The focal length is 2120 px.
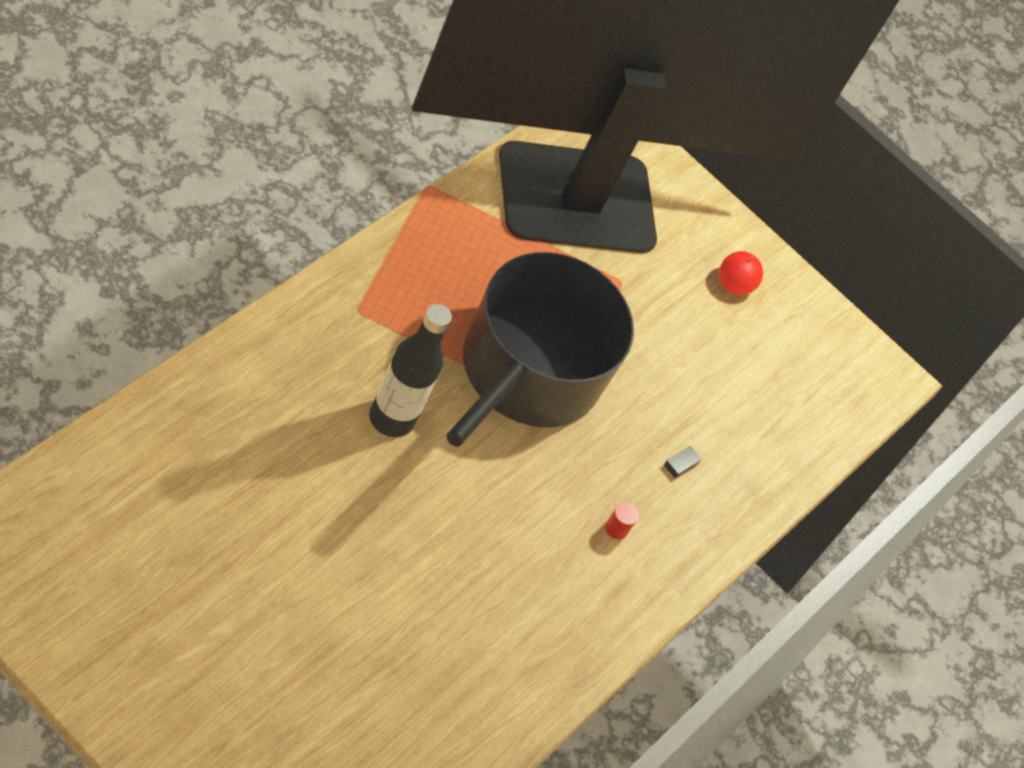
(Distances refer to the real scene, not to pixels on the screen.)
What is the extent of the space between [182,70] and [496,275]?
1459 millimetres

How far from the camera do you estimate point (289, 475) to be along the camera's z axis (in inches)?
102.09

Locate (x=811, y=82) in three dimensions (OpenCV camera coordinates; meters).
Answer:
(0.394, -0.397, 2.794)

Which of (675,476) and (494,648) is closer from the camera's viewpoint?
(494,648)

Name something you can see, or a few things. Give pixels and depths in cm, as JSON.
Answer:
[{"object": "monitor", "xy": [638, 93], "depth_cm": 274.4}, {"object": "cylinder", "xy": [621, 521], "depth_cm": 264.9}]

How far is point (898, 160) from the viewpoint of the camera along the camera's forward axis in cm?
303.4

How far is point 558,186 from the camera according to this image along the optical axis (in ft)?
9.712

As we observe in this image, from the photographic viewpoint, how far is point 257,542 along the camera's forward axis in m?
2.530

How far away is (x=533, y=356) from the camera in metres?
2.794

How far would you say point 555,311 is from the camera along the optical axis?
2844 millimetres

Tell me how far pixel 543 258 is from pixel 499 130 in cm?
139.9

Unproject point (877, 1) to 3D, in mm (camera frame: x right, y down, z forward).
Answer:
(460, -482, 2671)

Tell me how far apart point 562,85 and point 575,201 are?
0.712 feet

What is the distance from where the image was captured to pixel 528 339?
2.807 m

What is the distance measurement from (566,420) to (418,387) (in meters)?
0.252

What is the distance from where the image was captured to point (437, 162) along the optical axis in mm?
4025

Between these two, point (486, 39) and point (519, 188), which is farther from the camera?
point (519, 188)

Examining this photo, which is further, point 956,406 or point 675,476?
point 956,406
